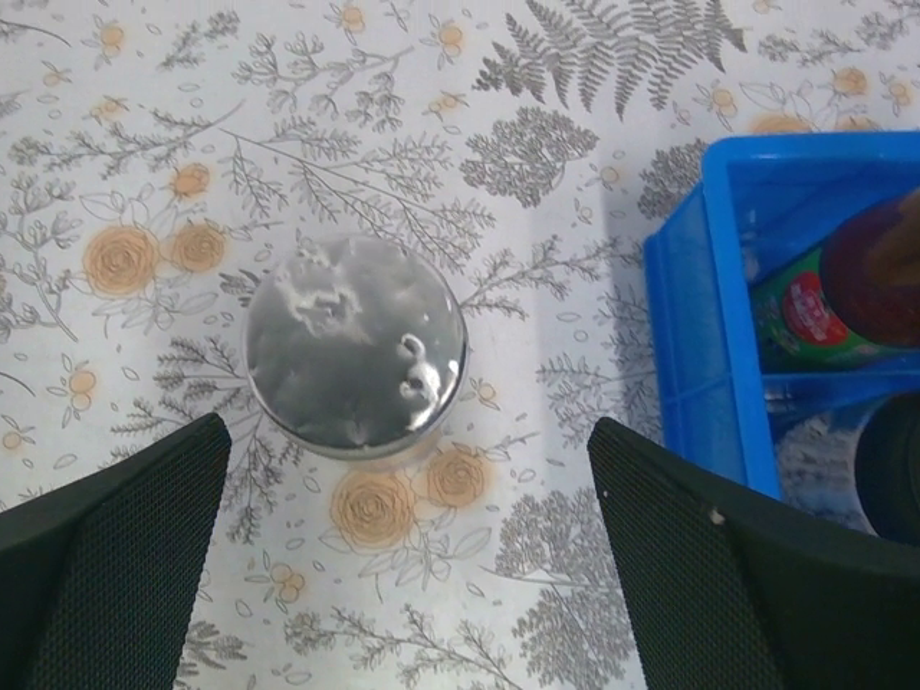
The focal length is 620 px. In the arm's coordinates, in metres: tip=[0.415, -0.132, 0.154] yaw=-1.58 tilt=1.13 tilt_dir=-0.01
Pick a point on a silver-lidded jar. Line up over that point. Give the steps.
Silver-lidded jar: pixel (355, 345)
Spot straight below the gripper: (410, 429)
Gap right in the picture: about -0.013 m
Gap up in the picture: about 0.021 m
Picture right, in the arm's axes = (cos(yaw), sin(yaw)) = (cos(-1.58), sin(-1.58)) = (-0.009, -1.000)
Picture up, in the arm's axes = (-sin(yaw), cos(yaw)) = (1.000, -0.009)
Move = gap right * picture right + gap up * picture up = -0.013 * (-0.009, -1.000) + 0.021 * (1.000, -0.009) = (0.021, 0.013) m
Target = tip + move = (0.415, -0.132) + (0.021, 0.013) = (0.436, -0.119) m
Distance to move = sqrt(0.021^2 + 0.013^2) = 0.025 m
Already lined up (within 0.02 m)? 0.025 >= 0.02, so no
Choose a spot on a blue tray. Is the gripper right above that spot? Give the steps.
Blue tray: pixel (674, 345)
Spot straight below the gripper: (410, 429)
Gap right in the picture: about 0.118 m
Gap up in the picture: about 0.055 m
Picture right, in the arm's axes = (cos(yaw), sin(yaw)) = (cos(-1.58), sin(-1.58)) = (-0.009, -1.000)
Picture up, in the arm's axes = (-sin(yaw), cos(yaw)) = (1.000, -0.009)
Move = gap right * picture right + gap up * picture up = 0.118 * (-0.009, -1.000) + 0.055 * (1.000, -0.009) = (0.054, -0.118) m
Target = tip + move = (0.415, -0.132) + (0.054, -0.118) = (0.469, -0.250) m
Distance to move = sqrt(0.054^2 + (-0.118)^2) = 0.130 m
Lined up (within 0.02 m)? 0.130 >= 0.02, so no
